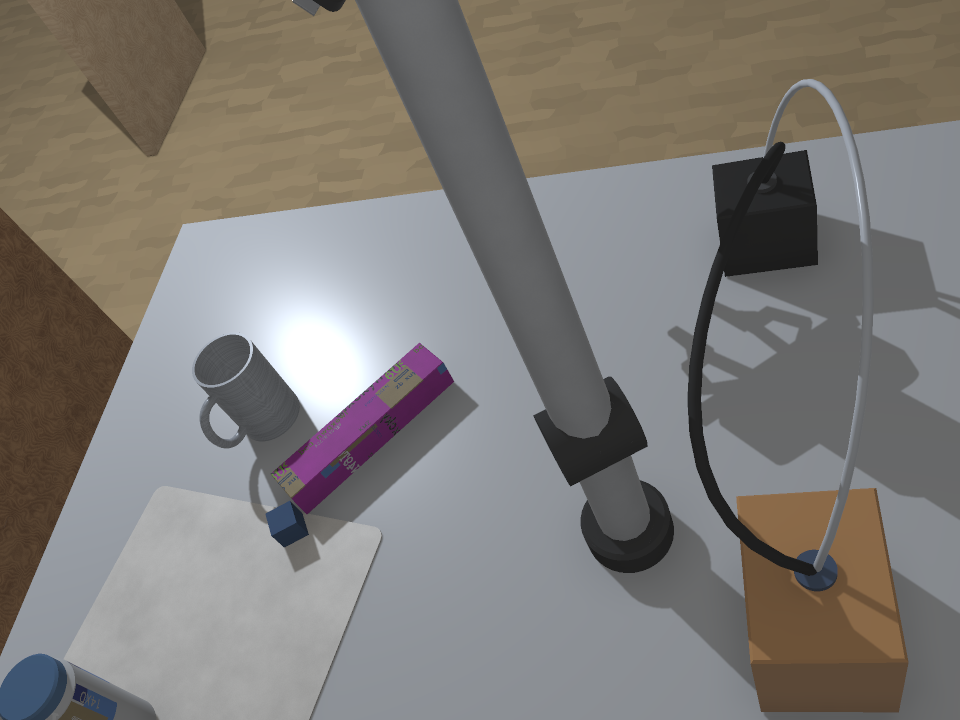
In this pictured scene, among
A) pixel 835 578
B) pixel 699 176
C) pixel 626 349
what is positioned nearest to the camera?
pixel 835 578

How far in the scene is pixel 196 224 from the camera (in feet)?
4.245

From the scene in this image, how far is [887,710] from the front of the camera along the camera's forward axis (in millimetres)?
679

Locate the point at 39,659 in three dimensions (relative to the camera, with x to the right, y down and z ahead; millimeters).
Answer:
(-364, 248, 760)

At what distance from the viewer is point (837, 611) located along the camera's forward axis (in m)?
0.621

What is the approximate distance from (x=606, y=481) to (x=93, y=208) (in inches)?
88.71

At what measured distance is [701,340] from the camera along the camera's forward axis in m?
0.596

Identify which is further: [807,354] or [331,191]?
[331,191]

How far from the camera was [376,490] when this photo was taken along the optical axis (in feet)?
3.080

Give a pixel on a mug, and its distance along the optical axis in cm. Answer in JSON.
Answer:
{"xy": [245, 393], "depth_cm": 95.6}

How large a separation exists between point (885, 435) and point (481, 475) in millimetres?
373

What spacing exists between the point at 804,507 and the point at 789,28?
1.766 metres

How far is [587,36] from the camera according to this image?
2.340m

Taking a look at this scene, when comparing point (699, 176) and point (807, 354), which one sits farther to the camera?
point (699, 176)

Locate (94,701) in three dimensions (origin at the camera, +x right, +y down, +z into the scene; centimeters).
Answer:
(-32.6, 28.9, 77.7)

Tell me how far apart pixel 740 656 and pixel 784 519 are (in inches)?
5.56

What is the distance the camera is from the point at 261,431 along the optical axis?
1006 millimetres

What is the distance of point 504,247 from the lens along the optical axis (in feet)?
1.749
